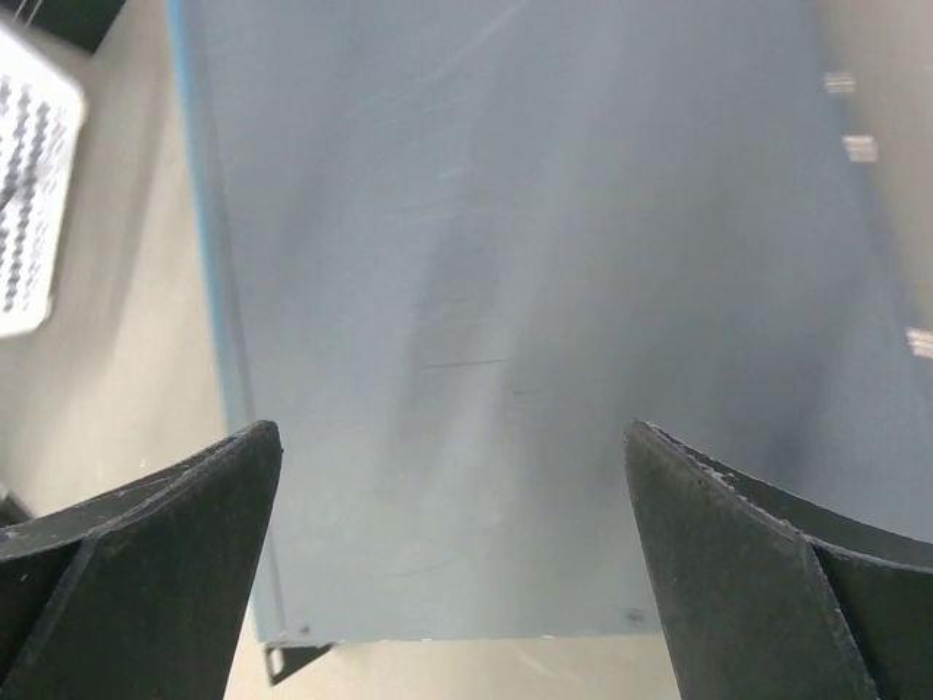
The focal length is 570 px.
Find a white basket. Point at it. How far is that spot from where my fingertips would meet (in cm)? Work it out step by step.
Where the fingertips would meet: at (452, 432), depth ≈ 14.9 cm
White basket: at (44, 105), depth ≈ 40.3 cm
Forward = object depth - fingertip depth = 40.3 - 14.9 = 25.4 cm
Right of the fingertips ≈ -29.8 cm
Down from the fingertips ≈ -19.8 cm
Straight-line distance = √(forward² + right² + down²) = √(25.4² + (-29.8)² + (-19.8)²) = 43.9 cm
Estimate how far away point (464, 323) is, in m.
0.232
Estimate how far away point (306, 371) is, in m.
0.270
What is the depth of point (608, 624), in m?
0.200
